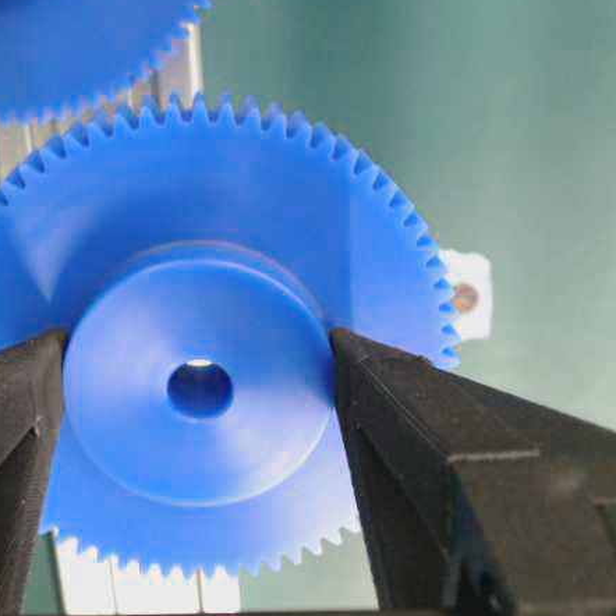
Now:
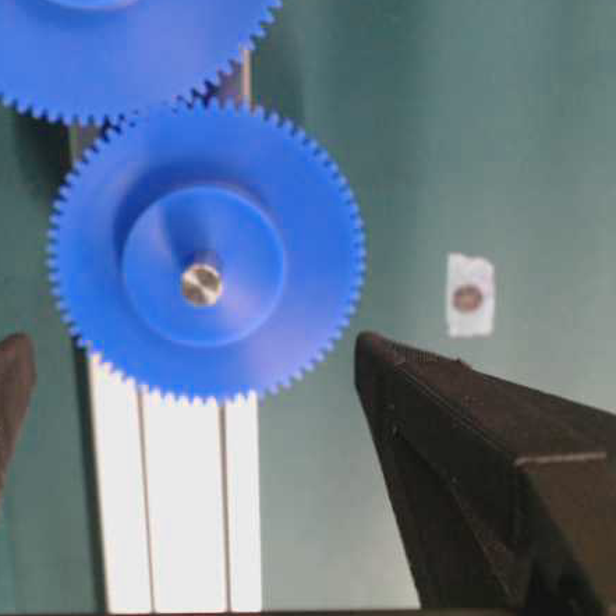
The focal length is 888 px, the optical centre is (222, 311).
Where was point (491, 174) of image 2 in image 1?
[485, 160]
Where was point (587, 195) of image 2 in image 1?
[596, 180]
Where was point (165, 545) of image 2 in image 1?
[132, 582]
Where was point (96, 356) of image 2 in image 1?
hidden
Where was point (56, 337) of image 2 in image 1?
out of view
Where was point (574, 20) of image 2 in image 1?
out of view
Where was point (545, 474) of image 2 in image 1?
on the gripper
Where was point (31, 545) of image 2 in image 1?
out of view
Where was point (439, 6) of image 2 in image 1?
out of view
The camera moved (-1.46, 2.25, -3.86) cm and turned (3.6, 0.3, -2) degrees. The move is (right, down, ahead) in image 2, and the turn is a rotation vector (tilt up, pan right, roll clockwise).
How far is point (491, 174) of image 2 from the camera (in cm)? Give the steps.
In image 1: (485, 160)
Lens distortion: small
With the camera's turn undone = (485, 160) rotated by (-3.6, -0.3, 2) degrees = (482, 226)
Disparity in y = 226 - 174 = 52 px
Pixels from centre = 226 - 311 = -85 px
Depth = (focal length × move down - pixels from centre × move ahead) / disparity = (888 × 2.25 - (-85) × (-3.86)) / 52 = (1998 - 328.1) / 52 = 1669.9 / 52 = 32.1 cm
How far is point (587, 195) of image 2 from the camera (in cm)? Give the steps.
In image 1: (596, 180)
Lens distortion: small
With the camera's turn undone = (596, 180) rotated by (-3.6, -0.3, 2) degrees = (591, 250)
Disparity in y = 250 - 195 = 55 px
Pixels from centre = 250 - 311 = -61 px
Depth = (focal length × move down - pixels from centre × move ahead) / disparity = (888 × 2.25 - (-61) × (-3.86)) / 55 = (1998 - 235.46) / 55 = 1762.54 / 55 = 32.0 cm
